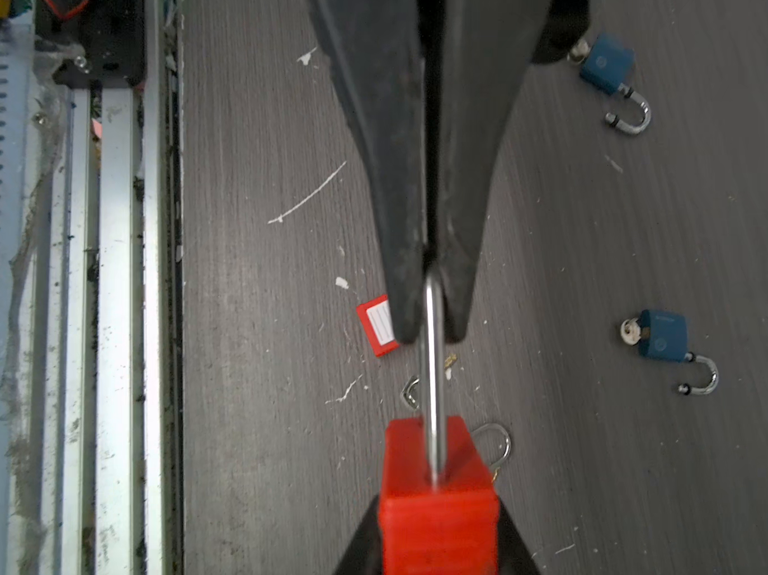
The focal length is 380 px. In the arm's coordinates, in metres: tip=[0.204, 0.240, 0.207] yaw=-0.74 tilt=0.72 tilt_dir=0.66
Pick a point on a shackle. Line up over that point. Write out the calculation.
Shackle: at (435, 376)
Where the gripper would land: (433, 510)
Error right in the picture ≈ -0.005 m
Error up in the picture ≈ 0.029 m
Picture right, in the arm's axes = (cos(yaw), sin(yaw)) = (cos(-0.74), sin(-0.74)) = (0.738, -0.674)
Picture up, in the arm's axes = (-sin(yaw), cos(yaw)) = (0.674, 0.738)
Move = error right × picture right + error up × picture up = -0.005 × (0.738, -0.674) + 0.029 × (0.674, 0.738) = (0.016, 0.025) m
Goal = tip + move = (0.204, 0.240) + (0.016, 0.025) = (0.220, 0.265) m
Distance to move = √(0.016² + 0.025²) = 0.030 m
Lined up already (within 0.02 m)? 0.030 ≥ 0.02, so no
